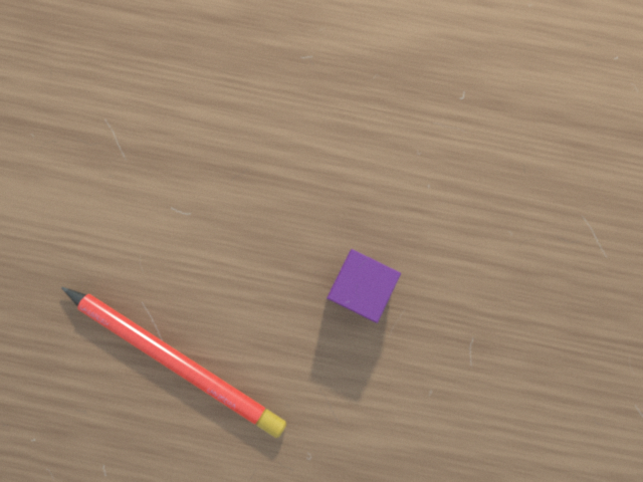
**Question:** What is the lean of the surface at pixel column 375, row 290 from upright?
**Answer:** About 90 degrees.

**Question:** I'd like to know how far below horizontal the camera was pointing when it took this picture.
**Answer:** About 85 degrees.

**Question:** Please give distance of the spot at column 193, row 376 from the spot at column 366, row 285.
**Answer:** About 0.087 metres.

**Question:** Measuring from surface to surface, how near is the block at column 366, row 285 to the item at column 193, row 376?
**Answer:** About 0.056 metres.

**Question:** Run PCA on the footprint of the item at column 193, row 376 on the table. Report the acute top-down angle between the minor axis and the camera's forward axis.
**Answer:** About 32 degrees.

